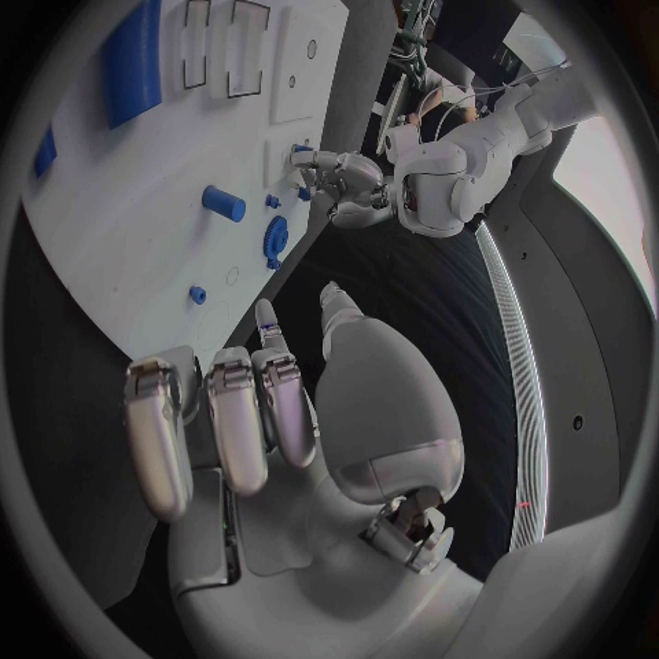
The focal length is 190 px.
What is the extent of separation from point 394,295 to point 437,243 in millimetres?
1019

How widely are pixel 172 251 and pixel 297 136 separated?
20.6 centimetres

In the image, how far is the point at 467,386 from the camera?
0.941m

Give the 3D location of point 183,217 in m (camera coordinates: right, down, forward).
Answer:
(-0.111, -0.070, 0.109)

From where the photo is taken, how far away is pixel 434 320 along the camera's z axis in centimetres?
106.5

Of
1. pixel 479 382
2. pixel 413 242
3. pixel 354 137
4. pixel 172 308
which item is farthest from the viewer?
pixel 413 242

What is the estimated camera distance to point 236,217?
124 mm

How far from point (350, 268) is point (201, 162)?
3.135ft

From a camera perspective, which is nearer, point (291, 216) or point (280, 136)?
point (280, 136)

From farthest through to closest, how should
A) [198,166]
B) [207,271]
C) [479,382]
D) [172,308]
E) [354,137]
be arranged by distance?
[479,382] > [354,137] > [207,271] > [172,308] > [198,166]

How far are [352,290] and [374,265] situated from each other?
26.0cm

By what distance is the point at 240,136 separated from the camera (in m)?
0.127

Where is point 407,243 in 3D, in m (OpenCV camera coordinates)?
(0.662, -0.555, 1.335)

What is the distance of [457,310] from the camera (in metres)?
1.195

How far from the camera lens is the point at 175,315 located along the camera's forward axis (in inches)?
5.47

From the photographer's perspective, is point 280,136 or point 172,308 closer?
point 172,308

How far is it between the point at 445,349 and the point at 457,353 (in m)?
0.128

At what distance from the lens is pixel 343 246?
41.91 inches

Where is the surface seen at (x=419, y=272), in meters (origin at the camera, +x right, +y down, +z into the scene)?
(0.692, -0.335, 1.218)

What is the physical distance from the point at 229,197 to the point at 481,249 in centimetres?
330.3

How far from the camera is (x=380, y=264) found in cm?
110.8

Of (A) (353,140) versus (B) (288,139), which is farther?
(A) (353,140)

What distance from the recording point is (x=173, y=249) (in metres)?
0.113
